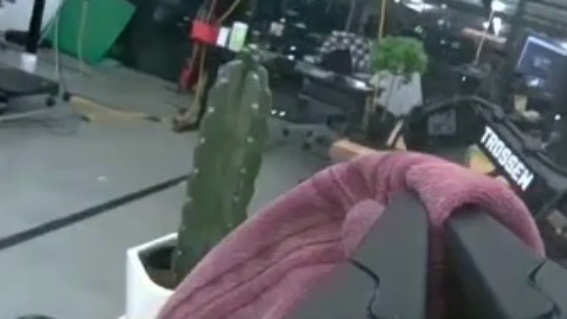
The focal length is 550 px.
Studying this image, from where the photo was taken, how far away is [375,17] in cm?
461.9

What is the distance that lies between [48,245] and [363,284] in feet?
8.882

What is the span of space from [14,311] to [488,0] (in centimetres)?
386.1

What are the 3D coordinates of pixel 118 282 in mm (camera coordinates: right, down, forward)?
(-645, 492, 2393)

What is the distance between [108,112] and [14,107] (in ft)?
2.289

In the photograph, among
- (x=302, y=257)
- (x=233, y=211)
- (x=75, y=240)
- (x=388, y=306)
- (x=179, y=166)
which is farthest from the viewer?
(x=179, y=166)

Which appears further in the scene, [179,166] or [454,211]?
[179,166]

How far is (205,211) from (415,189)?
1.528ft

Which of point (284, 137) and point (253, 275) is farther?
point (284, 137)

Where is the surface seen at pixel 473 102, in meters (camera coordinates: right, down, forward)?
(0.172, -0.052, 0.474)

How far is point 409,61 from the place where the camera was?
199.2cm

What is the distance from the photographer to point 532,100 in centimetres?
314.0

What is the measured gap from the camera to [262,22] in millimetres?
4925

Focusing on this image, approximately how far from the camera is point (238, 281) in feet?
0.410

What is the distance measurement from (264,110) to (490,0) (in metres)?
4.314

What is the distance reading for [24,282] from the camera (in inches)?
89.79

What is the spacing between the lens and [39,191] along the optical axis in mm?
3053

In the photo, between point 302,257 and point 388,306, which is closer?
point 388,306

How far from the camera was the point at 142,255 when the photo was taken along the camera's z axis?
594 millimetres

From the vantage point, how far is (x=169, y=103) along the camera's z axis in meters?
5.109

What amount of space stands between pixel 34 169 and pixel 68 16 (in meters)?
2.318

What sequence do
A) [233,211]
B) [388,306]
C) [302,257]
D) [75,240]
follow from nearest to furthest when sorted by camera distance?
[388,306] → [302,257] → [233,211] → [75,240]

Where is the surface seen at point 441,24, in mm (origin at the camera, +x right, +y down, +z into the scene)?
(1335, -1145, 4437)
